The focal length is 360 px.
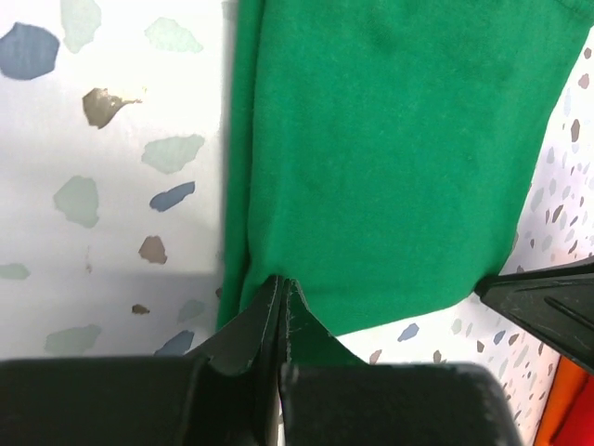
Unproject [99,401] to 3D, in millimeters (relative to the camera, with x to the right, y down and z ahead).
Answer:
(-18, 15, 31)

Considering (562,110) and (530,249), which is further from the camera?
(530,249)

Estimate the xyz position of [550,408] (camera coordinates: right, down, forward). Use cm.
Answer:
(30.0, 22.0, 43.3)

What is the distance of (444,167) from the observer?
7.37 inches

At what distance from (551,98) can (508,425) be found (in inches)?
9.86

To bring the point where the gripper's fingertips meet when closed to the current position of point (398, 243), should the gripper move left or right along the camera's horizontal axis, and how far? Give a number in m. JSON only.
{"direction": "right", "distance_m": 0.056}

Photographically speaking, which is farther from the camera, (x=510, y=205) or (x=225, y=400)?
(x=510, y=205)

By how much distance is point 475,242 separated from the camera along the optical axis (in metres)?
0.222

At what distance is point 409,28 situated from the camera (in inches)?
5.87

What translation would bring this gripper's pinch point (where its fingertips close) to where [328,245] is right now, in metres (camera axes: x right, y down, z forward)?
(0.019, -0.016, 0.009)

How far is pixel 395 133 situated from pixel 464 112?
0.158ft

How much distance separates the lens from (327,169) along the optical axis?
0.482 feet

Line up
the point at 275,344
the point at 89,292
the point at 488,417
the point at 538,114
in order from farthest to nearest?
1. the point at 538,114
2. the point at 89,292
3. the point at 275,344
4. the point at 488,417

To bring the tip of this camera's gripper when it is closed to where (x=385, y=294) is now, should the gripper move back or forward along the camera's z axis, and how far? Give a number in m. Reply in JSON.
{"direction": "forward", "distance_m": 0.036}

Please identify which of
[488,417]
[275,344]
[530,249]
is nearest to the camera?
[488,417]

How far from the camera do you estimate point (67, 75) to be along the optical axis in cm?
9.9

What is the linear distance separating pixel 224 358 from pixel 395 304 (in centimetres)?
13.5

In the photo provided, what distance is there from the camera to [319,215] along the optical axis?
0.495ft

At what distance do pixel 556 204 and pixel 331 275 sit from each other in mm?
258

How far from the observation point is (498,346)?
31.4 centimetres

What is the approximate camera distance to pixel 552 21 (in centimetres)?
19.5

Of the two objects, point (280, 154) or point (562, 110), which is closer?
point (280, 154)

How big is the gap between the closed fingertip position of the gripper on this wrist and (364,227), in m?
0.047

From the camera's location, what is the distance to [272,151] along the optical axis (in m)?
0.129

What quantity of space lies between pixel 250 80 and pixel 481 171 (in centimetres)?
14.6

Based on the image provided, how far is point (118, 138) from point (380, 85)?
0.103 meters

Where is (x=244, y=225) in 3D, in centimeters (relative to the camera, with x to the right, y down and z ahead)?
(-2.2, 0.0, 13.6)
